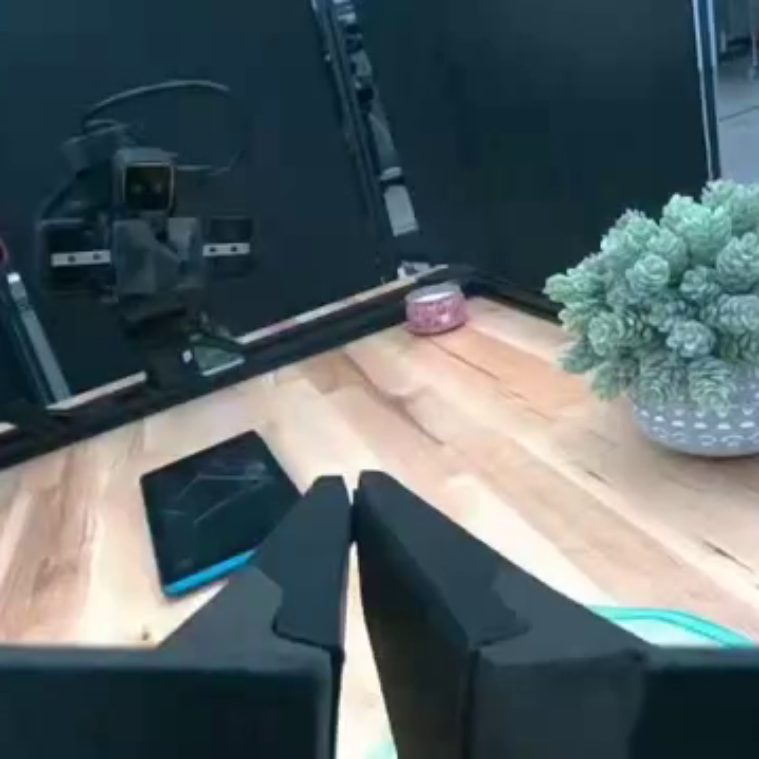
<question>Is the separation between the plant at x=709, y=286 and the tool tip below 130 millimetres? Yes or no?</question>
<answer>no</answer>
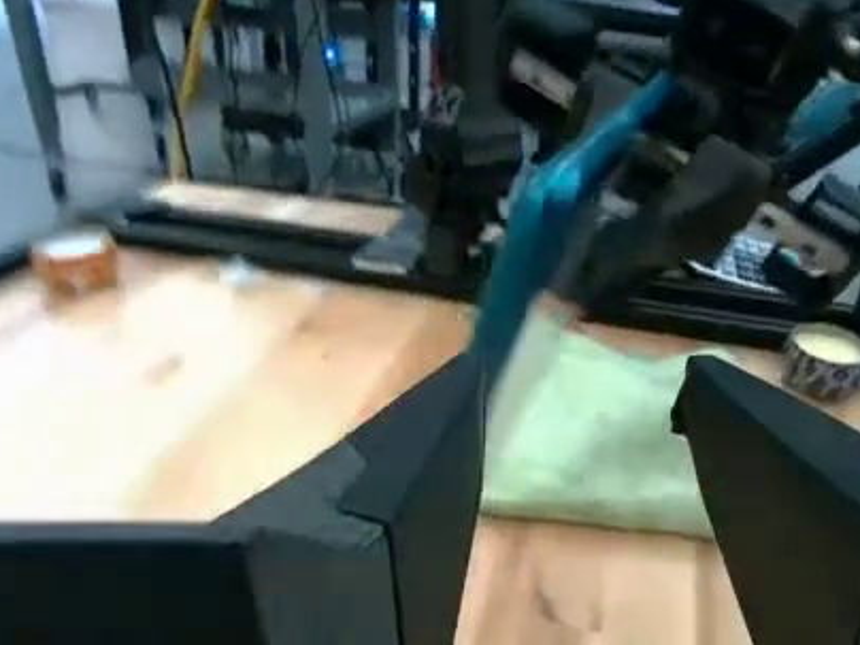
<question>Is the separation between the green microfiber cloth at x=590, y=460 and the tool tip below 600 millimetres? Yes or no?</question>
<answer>yes</answer>
